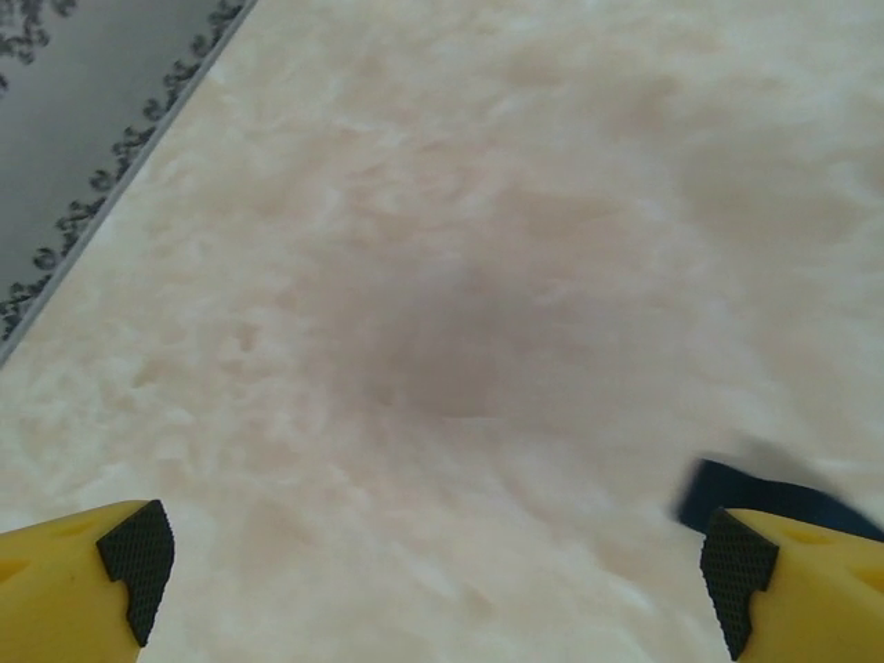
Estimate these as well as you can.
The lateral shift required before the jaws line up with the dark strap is 102 millimetres to the right.
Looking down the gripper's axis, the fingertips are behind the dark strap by 82 millimetres.
